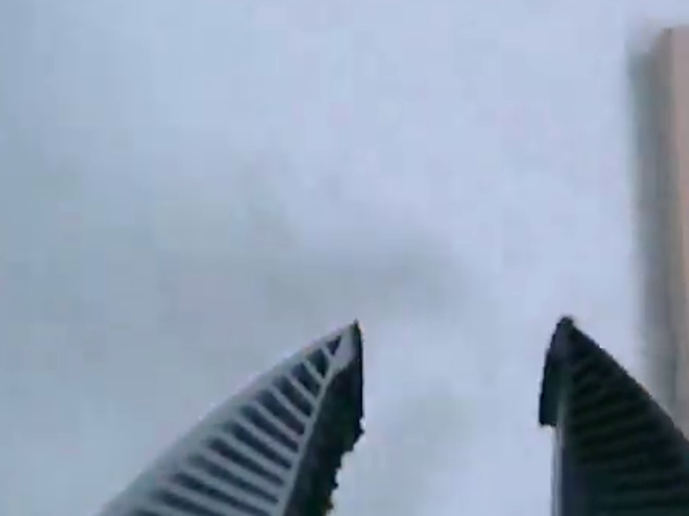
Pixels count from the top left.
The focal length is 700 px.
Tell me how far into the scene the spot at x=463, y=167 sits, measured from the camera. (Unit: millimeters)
Close to 150 mm.
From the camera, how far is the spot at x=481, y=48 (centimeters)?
The depth is 14.7 cm.
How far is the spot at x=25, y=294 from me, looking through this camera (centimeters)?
The camera is 16.6 cm from the spot at x=25, y=294.
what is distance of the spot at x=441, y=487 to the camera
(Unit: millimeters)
About 158 mm.
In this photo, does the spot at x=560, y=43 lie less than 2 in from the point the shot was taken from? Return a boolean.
False
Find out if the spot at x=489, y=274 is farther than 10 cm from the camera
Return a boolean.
True
